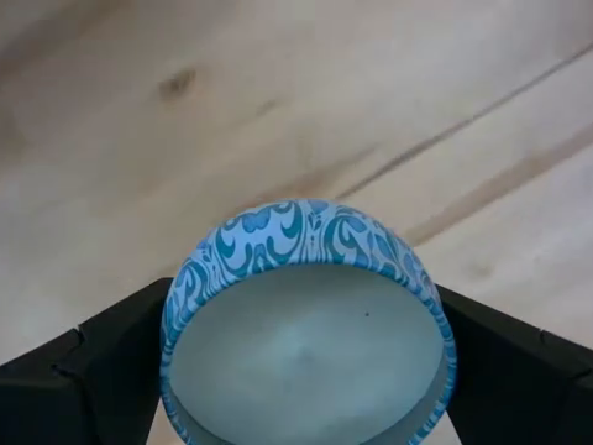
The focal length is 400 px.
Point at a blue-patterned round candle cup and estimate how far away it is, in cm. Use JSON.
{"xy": [309, 350], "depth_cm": 7.8}
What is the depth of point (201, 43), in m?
0.167
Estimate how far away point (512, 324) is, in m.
0.077
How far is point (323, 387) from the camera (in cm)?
8.1
